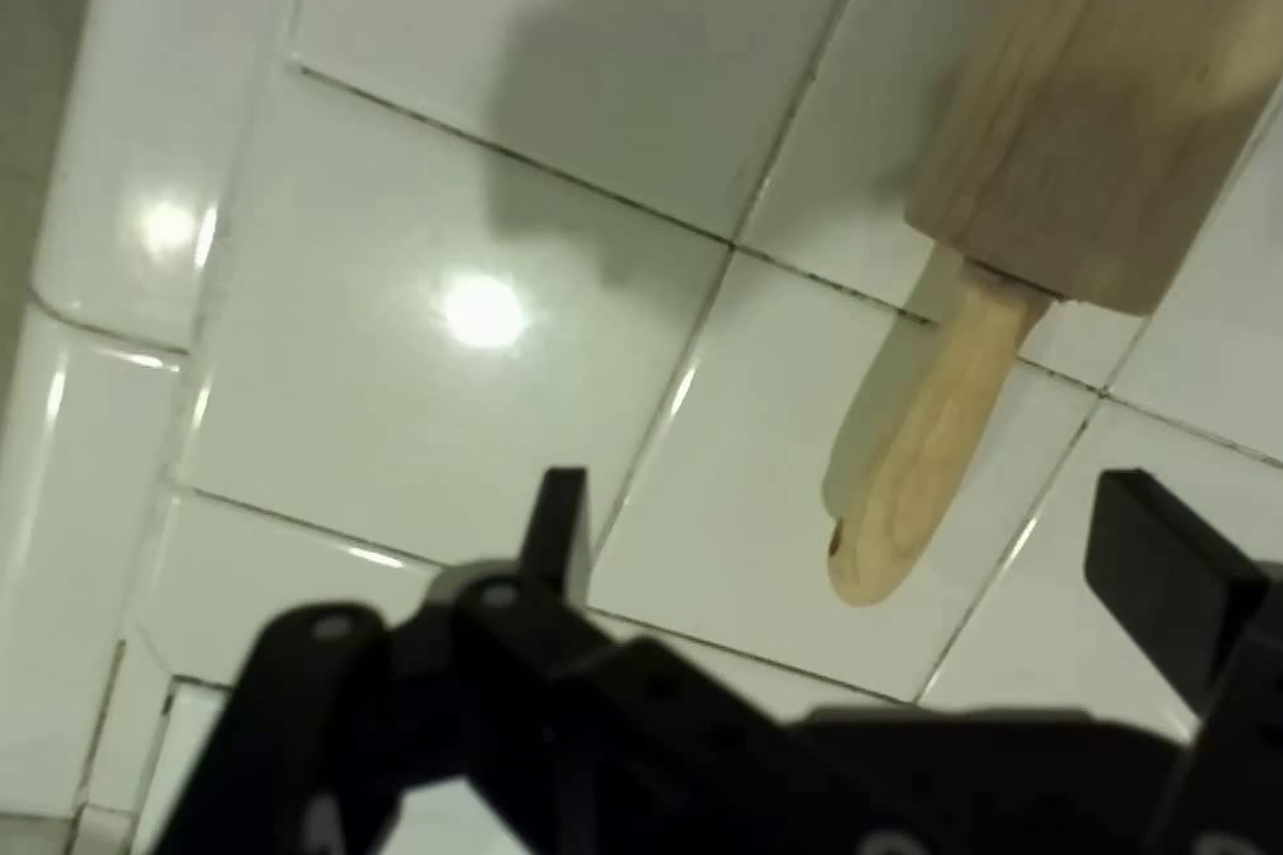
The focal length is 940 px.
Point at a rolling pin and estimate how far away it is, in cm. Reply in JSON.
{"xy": [1130, 55], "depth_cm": 17.0}
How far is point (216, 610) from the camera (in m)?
0.256
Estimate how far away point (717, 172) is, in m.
0.226
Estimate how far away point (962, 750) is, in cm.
9.1
